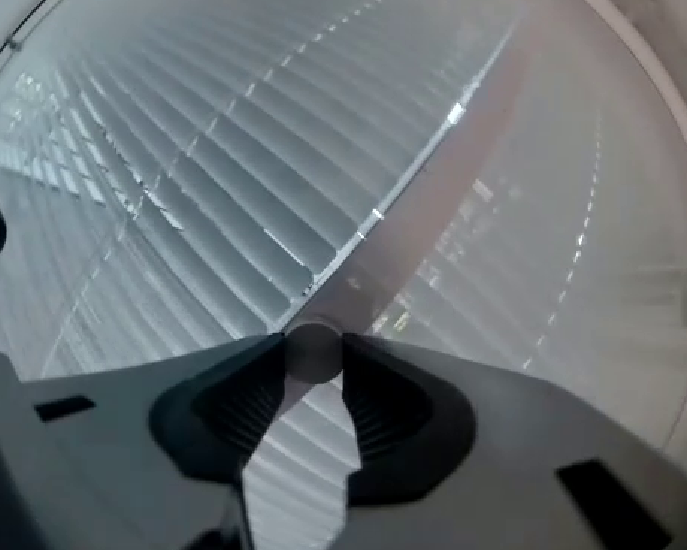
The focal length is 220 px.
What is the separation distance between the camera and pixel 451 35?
6.08 inches

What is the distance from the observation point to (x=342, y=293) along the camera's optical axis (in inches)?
4.98

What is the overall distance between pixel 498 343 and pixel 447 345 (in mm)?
48

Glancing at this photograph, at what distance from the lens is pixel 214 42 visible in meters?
0.129

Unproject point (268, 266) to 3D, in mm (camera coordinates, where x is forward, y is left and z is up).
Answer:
(148, 51, 5)

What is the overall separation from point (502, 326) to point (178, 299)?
249mm

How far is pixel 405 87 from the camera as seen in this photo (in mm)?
152

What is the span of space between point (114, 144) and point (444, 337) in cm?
33.3

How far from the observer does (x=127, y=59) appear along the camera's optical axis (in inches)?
4.50

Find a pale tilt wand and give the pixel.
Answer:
(429, 187)

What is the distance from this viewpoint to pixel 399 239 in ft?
0.408

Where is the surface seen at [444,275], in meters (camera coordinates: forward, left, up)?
(0.161, -0.073, -0.002)

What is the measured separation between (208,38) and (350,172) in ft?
0.729

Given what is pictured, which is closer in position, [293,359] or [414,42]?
[293,359]

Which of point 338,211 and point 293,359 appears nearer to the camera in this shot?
point 293,359

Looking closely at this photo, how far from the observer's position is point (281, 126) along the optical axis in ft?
0.470

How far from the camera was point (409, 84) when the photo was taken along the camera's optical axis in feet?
0.500
